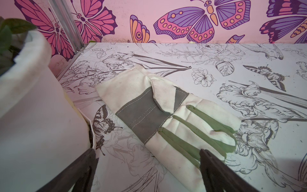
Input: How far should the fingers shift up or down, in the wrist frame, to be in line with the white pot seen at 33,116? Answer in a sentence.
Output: Aligning the fingers with the white pot seen at 33,116, as seen in the wrist camera, takes a vertical move of 1.5in up.
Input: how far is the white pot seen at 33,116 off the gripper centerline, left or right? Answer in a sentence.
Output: The lateral move that lines the hand up with the white pot seen at 33,116 is 3.3in to the left.
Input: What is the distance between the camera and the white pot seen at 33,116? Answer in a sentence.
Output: Looking through the camera, the white pot seen at 33,116 is about 3.1in away.
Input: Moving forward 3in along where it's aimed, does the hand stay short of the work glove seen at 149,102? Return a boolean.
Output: true
